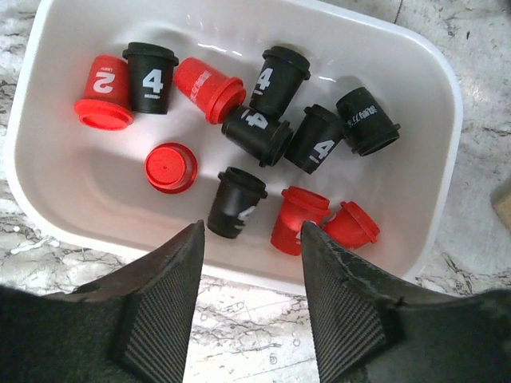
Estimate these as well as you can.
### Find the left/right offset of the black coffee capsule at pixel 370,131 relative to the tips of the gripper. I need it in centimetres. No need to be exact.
Around 8 centimetres right.

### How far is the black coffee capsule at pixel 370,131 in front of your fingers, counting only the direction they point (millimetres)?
Roughly 86 millimetres.

